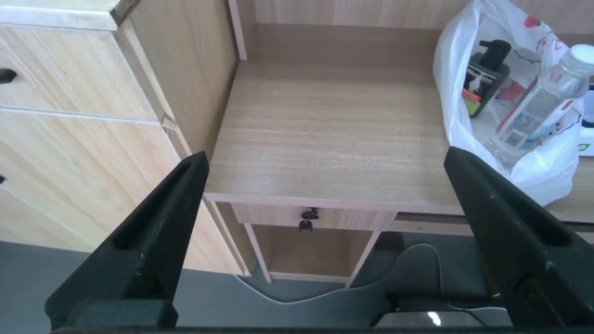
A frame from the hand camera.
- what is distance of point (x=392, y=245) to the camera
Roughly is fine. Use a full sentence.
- By my estimate, point (x=392, y=245) is 117 cm from the camera.
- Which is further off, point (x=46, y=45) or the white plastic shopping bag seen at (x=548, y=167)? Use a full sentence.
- In this photo, of point (x=46, y=45) and the white plastic shopping bag seen at (x=548, y=167), the more distant one is the white plastic shopping bag seen at (x=548, y=167).
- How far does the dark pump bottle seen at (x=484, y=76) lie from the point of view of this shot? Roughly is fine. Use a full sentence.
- Relative to the camera, the dark pump bottle seen at (x=484, y=76) sits at a depth of 51 cm.
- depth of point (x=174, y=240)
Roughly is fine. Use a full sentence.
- Relative to the camera, point (x=174, y=240) sits at a depth of 10 cm.
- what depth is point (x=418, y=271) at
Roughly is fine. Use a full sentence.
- Point (x=418, y=271) appears at a camera distance of 111 cm.
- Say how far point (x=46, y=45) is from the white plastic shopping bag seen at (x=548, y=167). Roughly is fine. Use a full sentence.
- Point (x=46, y=45) and the white plastic shopping bag seen at (x=548, y=167) sit about 61 cm from each other.
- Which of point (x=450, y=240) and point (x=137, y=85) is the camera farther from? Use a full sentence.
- Given point (x=450, y=240) and point (x=137, y=85), the farther one from the lens is point (x=450, y=240).
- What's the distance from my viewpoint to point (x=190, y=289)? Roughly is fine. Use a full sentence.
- The range from the camera to point (x=190, y=289) is 109 cm.
